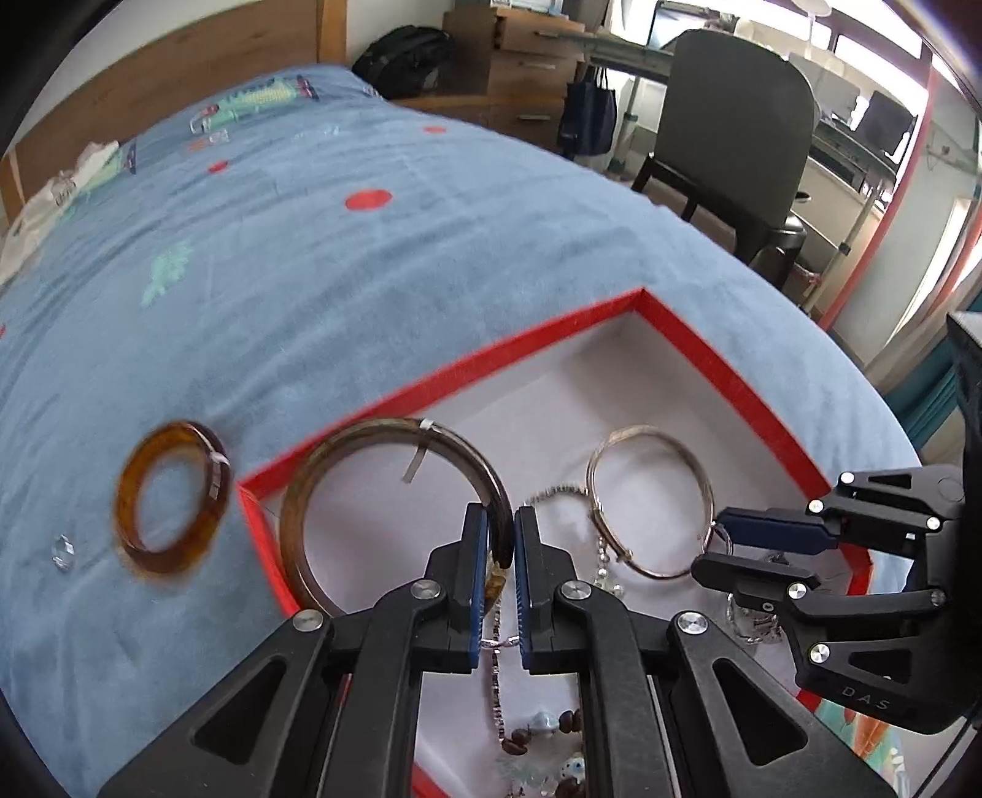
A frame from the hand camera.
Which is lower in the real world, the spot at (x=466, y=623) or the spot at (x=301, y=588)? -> The spot at (x=301, y=588)
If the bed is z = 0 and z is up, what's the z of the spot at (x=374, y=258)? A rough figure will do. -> 0 mm
